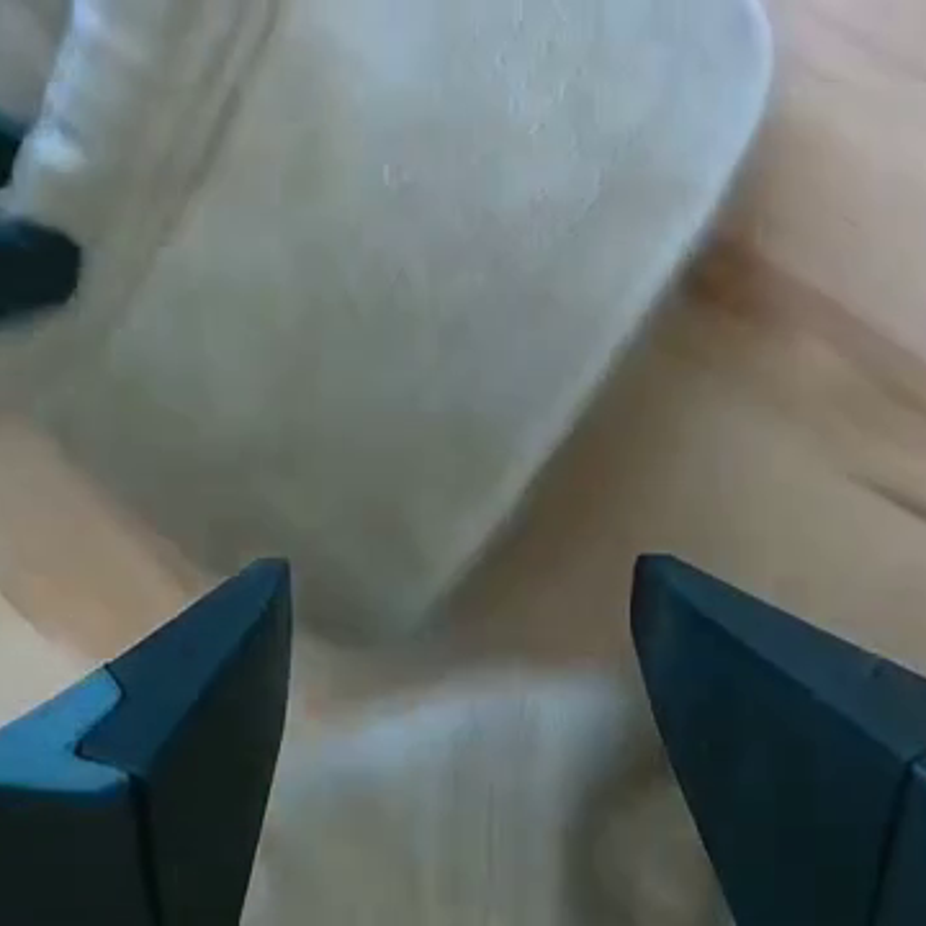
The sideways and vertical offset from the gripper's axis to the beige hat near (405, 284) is 0.4 in to the left and 1.3 in up.
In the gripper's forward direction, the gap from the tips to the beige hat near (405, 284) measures 2.6 in.
